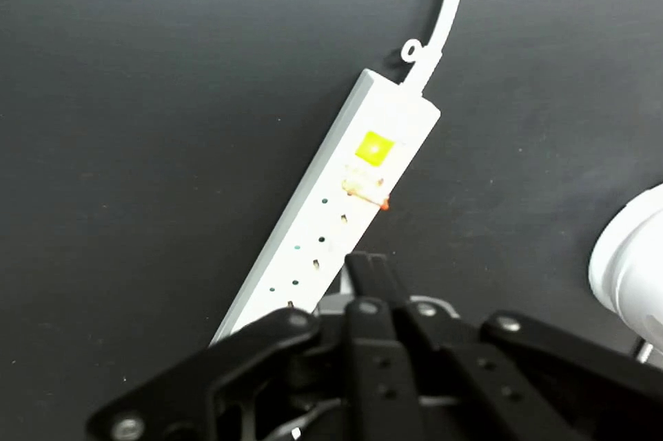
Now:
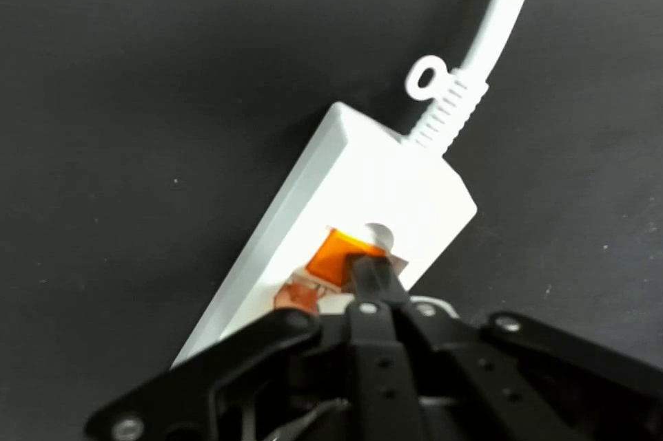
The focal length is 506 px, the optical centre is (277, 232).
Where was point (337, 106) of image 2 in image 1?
[365, 71]
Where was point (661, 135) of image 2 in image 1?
[539, 80]
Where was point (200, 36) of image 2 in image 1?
[295, 36]
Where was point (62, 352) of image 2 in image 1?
[198, 238]
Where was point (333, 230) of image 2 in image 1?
[369, 129]
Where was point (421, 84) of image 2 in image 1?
[409, 53]
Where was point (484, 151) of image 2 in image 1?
[444, 93]
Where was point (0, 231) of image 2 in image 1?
[174, 154]
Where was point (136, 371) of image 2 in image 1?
[242, 251]
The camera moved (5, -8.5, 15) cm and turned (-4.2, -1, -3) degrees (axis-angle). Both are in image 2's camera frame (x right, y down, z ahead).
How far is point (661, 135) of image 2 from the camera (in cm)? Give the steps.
Match in image 1: (539, 80)
Lens distortion: small
Corrected for the turn = (539, 80) rotated by (4.2, 1, 3) degrees = (566, 52)
Shift in x = 566 - 661 = -95 px
Pixels from centre = 566 - 277 = 289 px
Depth = (focal length * move right - pixels from centre * move ahead) / shift = (506 * 5 - 289 * 15) / (-95) = (2530 - 4335) / (-95) = -1805 / (-95) = 19.0 cm
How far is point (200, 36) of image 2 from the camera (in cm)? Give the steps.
Match in image 1: (295, 36)
Lens distortion: small
Corrected for the turn = (295, 36) rotated by (4.2, 1, 3) degrees = (316, -7)
Shift in x = 316 - 200 = 116 px
Pixels from centre = 316 - 277 = 39 px
Depth = (focal length * move right - pixels from centre * move ahead) / shift = (506 * 5 - 39 * 15) / 116 = (2530 - 585) / 116 = 1945 / 116 = 16.8 cm
